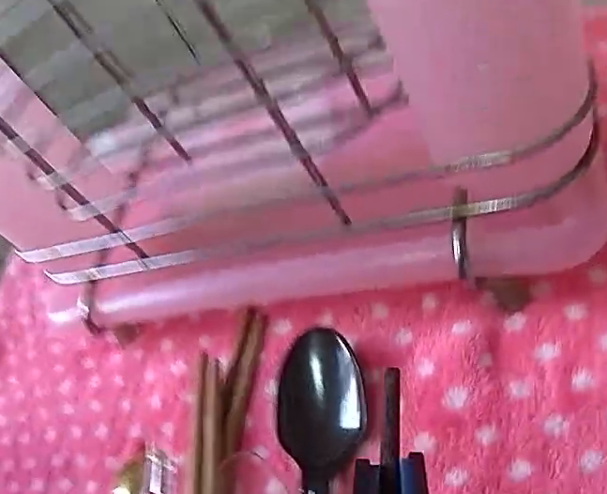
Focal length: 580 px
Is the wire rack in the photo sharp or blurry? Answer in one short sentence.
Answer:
The wire rack looks somewhat blurry.
Which is the more faraway one, the spot at pixel (312, 365) or the spot at pixel (64, 380)?
Answer:
spot at pixel (64, 380)
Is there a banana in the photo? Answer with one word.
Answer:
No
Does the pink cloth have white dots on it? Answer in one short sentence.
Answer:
Yes, the pink cloth is covered in white dots.
